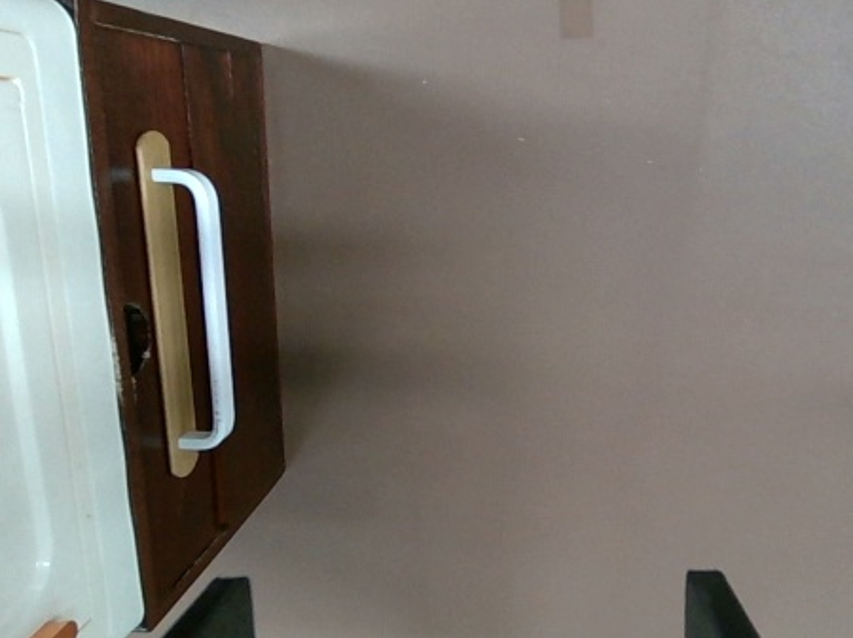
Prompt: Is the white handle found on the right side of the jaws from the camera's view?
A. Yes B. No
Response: B. No

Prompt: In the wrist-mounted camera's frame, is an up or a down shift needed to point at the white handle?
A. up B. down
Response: A. up

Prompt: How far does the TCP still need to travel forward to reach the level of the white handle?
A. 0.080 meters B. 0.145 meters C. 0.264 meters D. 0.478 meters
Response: C. 0.264 meters

